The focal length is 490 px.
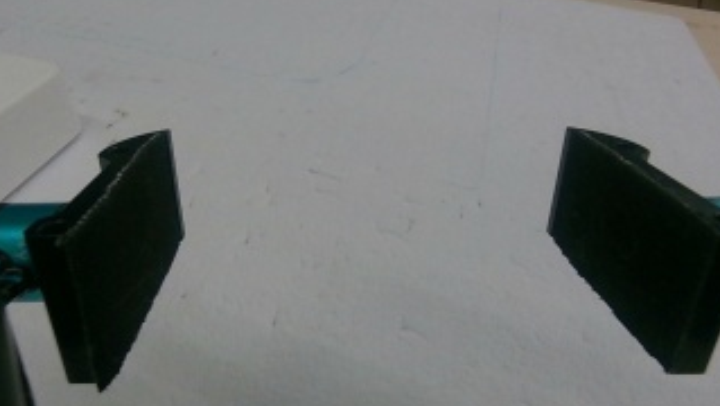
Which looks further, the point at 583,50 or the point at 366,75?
the point at 583,50

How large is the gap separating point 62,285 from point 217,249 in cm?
9.7

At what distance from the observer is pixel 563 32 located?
1.050 feet

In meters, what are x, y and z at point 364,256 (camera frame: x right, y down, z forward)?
(0.001, 0.018, 0.166)

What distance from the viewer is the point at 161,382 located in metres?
0.127

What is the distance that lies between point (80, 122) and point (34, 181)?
0.129 ft

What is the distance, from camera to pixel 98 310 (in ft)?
0.230

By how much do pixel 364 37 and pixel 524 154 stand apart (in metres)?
0.127

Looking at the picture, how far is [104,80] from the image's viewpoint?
9.08 inches

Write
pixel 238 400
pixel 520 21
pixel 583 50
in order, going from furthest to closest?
pixel 520 21
pixel 583 50
pixel 238 400

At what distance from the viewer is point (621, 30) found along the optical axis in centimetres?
33.3

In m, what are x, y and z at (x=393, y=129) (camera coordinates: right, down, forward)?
(0.015, -0.033, 0.222)

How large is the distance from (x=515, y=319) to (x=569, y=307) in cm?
1.9

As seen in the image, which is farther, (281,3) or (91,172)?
(281,3)

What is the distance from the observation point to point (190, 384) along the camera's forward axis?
0.127 meters

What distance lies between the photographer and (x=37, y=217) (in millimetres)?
74

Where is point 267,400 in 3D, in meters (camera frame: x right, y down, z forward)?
(-0.024, 0.051, 0.127)

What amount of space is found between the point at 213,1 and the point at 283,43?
0.261 feet

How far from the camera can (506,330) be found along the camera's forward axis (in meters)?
0.151

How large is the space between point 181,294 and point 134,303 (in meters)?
0.068

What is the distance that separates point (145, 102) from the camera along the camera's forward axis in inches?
8.66

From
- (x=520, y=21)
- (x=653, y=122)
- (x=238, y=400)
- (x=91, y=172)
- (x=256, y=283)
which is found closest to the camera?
(x=238, y=400)

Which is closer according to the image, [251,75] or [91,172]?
[91,172]
